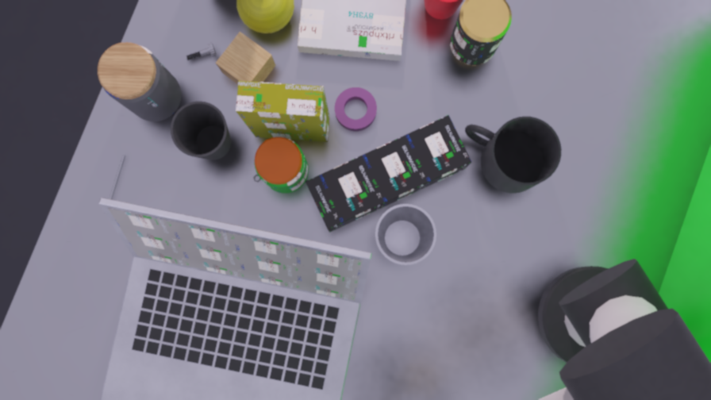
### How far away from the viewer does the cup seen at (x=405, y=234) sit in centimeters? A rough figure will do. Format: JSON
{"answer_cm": 113}

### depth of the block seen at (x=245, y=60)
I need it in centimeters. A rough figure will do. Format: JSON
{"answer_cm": 110}

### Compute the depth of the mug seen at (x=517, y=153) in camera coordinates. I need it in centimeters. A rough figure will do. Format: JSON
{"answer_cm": 113}

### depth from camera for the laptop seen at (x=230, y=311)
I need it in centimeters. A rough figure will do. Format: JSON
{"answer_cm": 111}

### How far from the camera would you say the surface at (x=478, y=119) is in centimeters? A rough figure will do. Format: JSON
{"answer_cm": 114}

